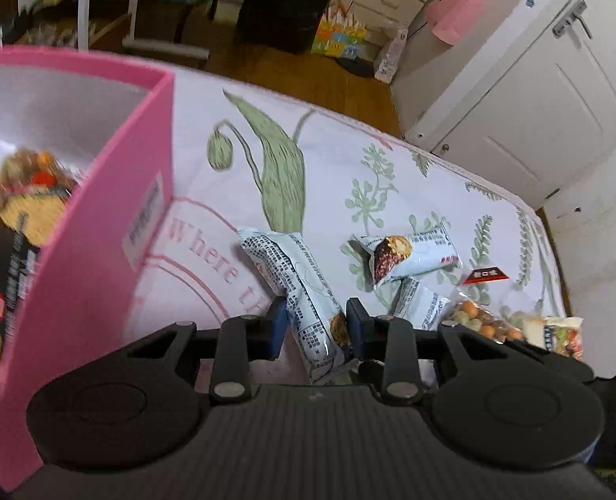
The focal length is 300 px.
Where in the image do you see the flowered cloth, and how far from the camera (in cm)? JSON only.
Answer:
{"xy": [270, 122], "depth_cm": 27.6}

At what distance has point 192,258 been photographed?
189mm

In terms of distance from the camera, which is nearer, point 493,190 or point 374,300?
point 374,300

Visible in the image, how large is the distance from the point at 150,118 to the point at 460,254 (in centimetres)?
29.5

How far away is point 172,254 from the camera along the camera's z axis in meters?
0.18

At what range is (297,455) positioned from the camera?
4.3 cm

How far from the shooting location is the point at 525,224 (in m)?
0.39

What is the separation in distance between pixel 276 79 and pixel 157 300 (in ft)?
3.73

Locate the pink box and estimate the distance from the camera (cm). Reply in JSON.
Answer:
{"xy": [96, 268], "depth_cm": 10.0}

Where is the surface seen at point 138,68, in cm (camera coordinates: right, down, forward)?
(-8.5, -8.8, 10.8)

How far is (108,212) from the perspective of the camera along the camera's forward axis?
0.10 meters

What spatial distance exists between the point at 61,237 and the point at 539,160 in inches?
64.44

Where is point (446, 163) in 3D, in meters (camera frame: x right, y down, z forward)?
(0.205, -0.127, 0.391)

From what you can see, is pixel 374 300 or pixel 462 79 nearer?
pixel 374 300

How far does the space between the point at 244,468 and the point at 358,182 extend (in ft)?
0.87

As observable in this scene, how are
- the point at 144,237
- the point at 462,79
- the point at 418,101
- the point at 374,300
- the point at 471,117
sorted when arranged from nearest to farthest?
the point at 144,237, the point at 374,300, the point at 462,79, the point at 471,117, the point at 418,101

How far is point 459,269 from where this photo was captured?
0.27 m

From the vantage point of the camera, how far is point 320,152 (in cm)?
27.9

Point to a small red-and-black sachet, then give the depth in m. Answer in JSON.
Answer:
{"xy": [486, 274], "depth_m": 0.244}

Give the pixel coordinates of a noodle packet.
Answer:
[559, 339]

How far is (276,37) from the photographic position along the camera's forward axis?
110.4cm
